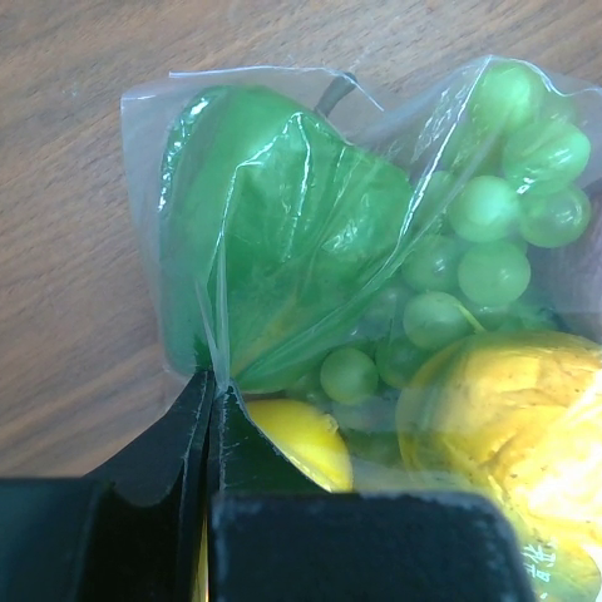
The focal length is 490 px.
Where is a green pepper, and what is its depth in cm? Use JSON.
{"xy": [282, 218], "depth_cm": 12.6}
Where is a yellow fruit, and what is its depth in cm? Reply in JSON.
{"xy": [305, 435], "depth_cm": 15.1}
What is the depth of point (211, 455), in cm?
8.7
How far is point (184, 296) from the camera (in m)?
0.14
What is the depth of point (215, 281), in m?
0.13
